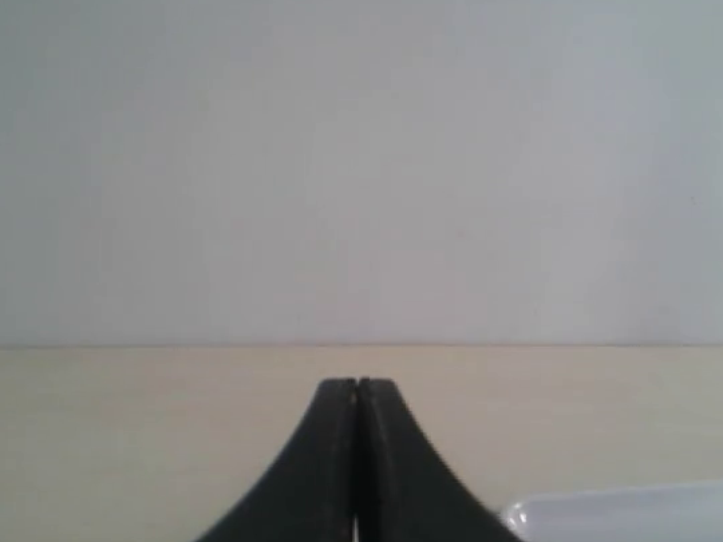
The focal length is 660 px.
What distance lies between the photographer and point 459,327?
71.4cm

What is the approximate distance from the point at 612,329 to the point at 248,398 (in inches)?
15.69

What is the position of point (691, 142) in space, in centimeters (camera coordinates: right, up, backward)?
(32.6, 12.7, -65.7)

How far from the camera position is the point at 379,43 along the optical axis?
60.3 cm

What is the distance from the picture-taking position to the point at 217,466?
51.4 centimetres

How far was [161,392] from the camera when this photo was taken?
61.7 cm

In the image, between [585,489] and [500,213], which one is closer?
[585,489]

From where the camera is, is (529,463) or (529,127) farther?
(529,127)

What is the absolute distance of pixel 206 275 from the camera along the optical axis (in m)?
0.674

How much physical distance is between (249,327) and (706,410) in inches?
17.48

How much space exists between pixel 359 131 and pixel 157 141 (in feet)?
0.632

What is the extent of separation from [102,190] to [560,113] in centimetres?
44.9

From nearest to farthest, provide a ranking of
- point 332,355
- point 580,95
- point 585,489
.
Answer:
point 585,489 < point 580,95 < point 332,355

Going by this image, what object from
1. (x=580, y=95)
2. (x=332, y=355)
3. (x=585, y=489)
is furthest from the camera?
(x=332, y=355)

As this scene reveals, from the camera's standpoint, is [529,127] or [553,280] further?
[553,280]

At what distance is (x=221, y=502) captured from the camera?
0.474 metres

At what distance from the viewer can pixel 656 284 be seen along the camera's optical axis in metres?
0.711

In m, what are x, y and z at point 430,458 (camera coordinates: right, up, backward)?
(0.009, -0.025, -0.090)

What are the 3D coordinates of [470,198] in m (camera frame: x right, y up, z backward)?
(0.110, 0.073, -0.663)

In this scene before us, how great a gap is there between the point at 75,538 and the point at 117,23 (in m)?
0.423

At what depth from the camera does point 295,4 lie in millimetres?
587

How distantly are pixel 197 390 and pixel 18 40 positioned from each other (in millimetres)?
353

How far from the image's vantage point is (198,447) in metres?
0.536
